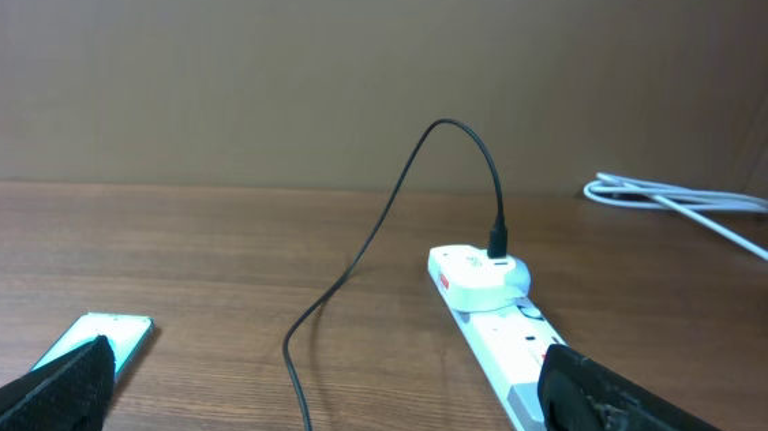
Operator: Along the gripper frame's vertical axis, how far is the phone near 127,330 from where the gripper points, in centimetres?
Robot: down 17.5cm
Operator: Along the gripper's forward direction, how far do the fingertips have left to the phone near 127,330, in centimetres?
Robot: 21.2cm
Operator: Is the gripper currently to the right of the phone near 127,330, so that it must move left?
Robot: yes
